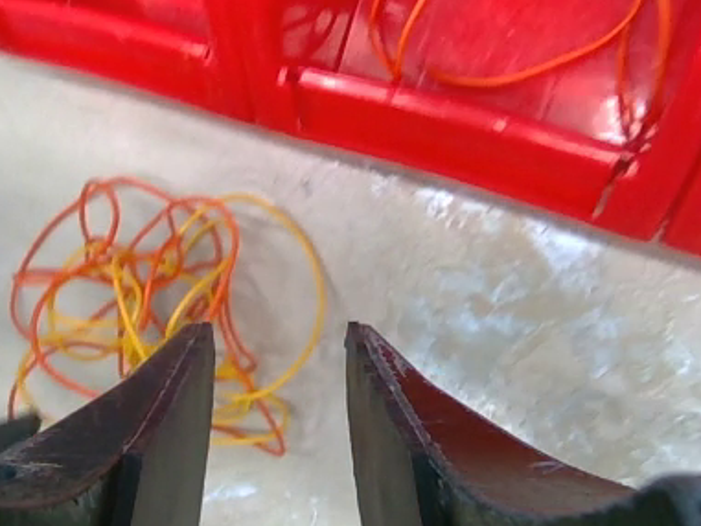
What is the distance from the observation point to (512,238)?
0.784ft

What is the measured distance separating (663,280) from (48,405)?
9.37 inches

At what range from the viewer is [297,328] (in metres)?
0.26

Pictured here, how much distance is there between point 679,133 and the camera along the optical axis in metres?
0.17

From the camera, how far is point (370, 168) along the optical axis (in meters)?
0.25

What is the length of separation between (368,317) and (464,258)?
0.127 ft

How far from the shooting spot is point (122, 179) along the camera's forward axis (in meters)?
0.28

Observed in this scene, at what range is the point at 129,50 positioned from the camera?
231 millimetres

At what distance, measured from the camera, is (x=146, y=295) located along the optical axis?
26.8 centimetres

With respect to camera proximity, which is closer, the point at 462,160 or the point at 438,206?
the point at 462,160

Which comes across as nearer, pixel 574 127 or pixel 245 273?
pixel 574 127

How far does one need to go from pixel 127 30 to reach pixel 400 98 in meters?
0.09

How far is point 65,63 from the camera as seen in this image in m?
0.25

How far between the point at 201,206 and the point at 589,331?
0.467 feet

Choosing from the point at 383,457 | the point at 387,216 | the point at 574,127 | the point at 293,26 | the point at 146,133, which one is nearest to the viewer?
the point at 383,457

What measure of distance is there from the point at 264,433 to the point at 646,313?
5.36 inches

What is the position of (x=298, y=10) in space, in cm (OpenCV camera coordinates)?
(-1.5, -7.2, 20.5)

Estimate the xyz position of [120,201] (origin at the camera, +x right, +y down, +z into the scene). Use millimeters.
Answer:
(-91, -25, 281)

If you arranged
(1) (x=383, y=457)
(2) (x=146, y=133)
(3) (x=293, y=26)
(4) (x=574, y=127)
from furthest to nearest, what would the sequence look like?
(2) (x=146, y=133), (4) (x=574, y=127), (3) (x=293, y=26), (1) (x=383, y=457)

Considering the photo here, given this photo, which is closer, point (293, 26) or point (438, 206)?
point (293, 26)

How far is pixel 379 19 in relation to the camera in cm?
24.3

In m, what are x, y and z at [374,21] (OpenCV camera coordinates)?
(0.008, -0.081, 0.243)

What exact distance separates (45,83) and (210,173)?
0.285ft
